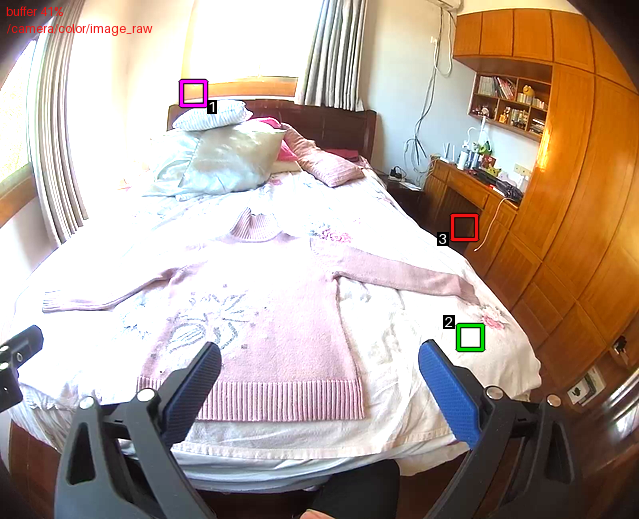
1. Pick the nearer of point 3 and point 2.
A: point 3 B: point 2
B
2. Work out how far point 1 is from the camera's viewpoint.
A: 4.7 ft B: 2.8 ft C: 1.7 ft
A
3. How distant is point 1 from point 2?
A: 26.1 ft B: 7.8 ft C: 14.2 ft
B
